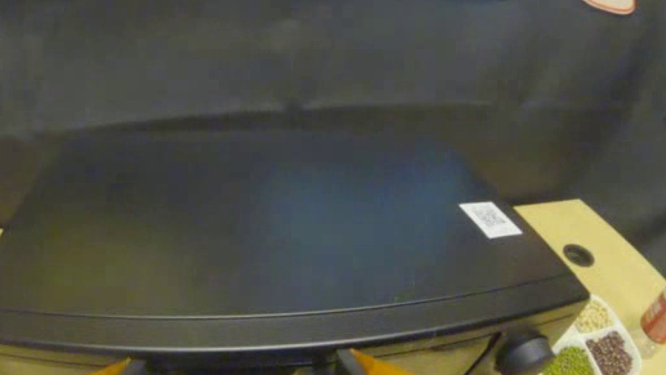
- Which object, the spot at 222,125 or the spot at 132,172, has more distance to the camera?
- The spot at 222,125.
- From the camera, how far is the spot at 199,344, in inches? No need to be exact. Say it as you would aloud.
- Six inches.
- The spot at 28,35 closer than 8 inches to the lens?
- No.
- How far off is the spot at 232,355 from whoever took this picture, in inches? No need to be exact. Say it as you would aloud.
- Six inches.
